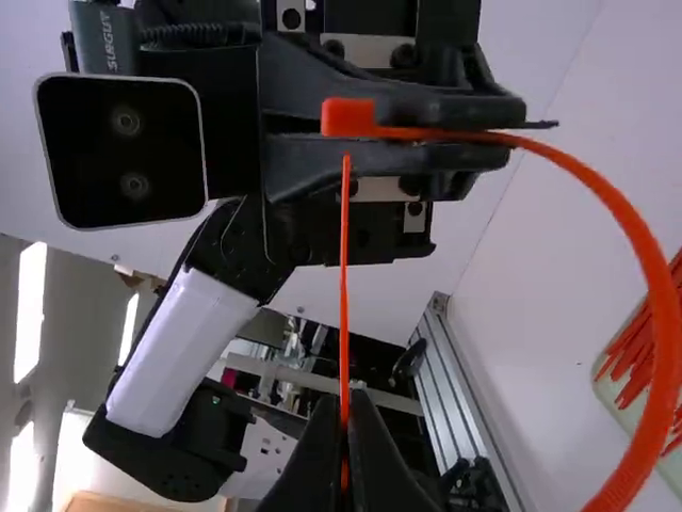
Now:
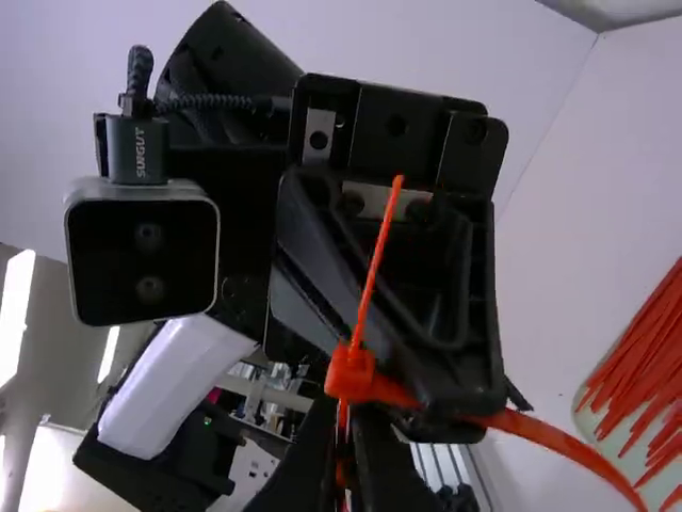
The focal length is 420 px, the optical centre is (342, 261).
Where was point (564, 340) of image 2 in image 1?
[581, 308]
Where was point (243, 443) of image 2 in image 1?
[253, 421]
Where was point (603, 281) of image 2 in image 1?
[622, 244]
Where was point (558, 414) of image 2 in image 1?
[576, 381]
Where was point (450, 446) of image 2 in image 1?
[463, 415]
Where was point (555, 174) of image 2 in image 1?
[568, 135]
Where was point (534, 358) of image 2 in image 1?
[550, 328]
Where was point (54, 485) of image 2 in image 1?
[84, 467]
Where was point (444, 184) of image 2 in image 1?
moved
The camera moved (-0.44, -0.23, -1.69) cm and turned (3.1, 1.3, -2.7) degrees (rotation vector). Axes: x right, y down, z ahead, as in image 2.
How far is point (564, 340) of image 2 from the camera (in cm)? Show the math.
In image 1: (581, 308)
Lens distortion: small
Without the rotation = (581, 308) rotated by (-3.1, -1.3, 2.7) degrees = (567, 341)
Parallax in x = 567 − 564 = 3 px, too small to triangulate
Depth ≈ 55.3 cm
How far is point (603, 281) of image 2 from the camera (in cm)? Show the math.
In image 1: (622, 244)
Lens distortion: small
Without the rotation = (622, 244) rotated by (-3.1, -1.3, 2.7) degrees = (608, 280)
Parallax in x = 608 − 603 = 5 px, too small to triangulate
Depth ≈ 52.5 cm
